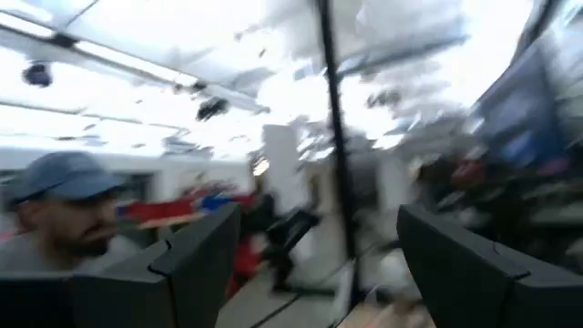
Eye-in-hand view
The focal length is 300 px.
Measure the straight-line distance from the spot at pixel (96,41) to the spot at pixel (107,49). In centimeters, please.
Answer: 13
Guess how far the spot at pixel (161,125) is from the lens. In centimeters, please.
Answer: 413
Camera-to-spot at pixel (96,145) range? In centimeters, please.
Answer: 389
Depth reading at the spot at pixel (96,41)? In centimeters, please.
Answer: 303
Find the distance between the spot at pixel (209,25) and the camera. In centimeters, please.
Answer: 313
